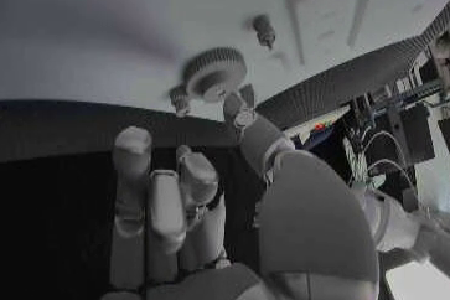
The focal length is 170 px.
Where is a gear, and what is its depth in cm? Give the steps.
Location: (215, 72)
Edges: (186, 92), (242, 56)
Apparent size = √((242 - 186)² + (92 - 56)²) = 67 px
Real size ≈ 5.6 cm
Distance = focal length · real size / apparent size = 170 · 5.6 / 67 = 14.2 cm
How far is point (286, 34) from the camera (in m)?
0.124
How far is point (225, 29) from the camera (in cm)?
10.4
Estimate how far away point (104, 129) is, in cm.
16.6
